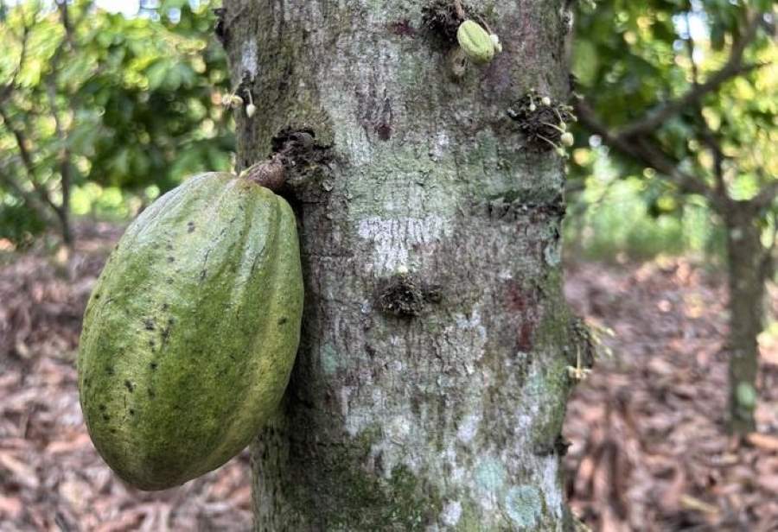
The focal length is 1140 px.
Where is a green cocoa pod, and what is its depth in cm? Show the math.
Pixel: (190, 332)
Edge pixels: (138, 487), (245, 181)
Apparent span = √((245 - 138)² + (487 - 181)²) = 324 px
Actual span ≈ 16.5 cm
Distance = focal length · actual span / apparent span = 1140 · 16.5 / 324 = 58.1 cm
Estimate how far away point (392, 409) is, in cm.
59.8
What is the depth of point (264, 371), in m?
0.581
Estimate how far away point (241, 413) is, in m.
0.581
